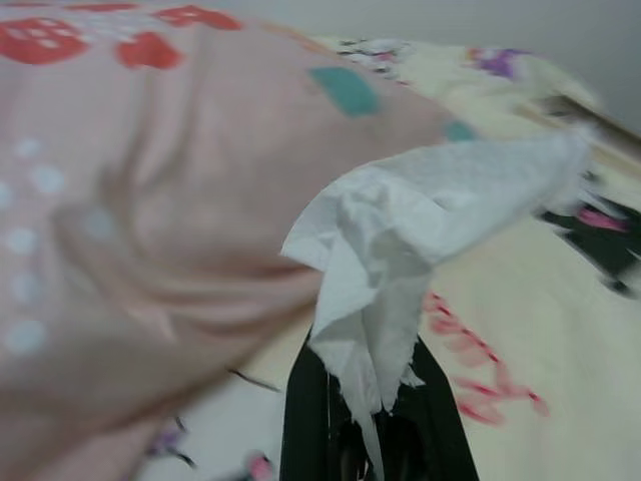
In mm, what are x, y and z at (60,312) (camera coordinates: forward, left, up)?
(153, 100, -28)

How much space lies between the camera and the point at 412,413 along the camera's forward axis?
6.8 cm

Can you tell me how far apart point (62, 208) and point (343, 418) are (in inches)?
6.31

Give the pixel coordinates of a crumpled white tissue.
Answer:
(421, 215)

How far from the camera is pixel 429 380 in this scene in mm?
71

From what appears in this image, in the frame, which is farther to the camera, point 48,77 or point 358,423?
point 48,77

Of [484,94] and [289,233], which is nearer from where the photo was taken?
[289,233]

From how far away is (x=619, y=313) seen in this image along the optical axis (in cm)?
27.3

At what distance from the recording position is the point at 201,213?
0.210 meters

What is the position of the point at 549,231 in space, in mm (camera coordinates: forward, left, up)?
(349, -198, 6)

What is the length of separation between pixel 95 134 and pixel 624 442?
1.013ft

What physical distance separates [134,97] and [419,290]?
205 mm

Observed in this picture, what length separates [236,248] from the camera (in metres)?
0.222

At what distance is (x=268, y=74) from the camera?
0.271 meters

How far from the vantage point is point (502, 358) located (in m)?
0.248

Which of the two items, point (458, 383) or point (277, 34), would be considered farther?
point (277, 34)

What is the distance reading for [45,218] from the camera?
0.168 metres

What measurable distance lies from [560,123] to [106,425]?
608 mm
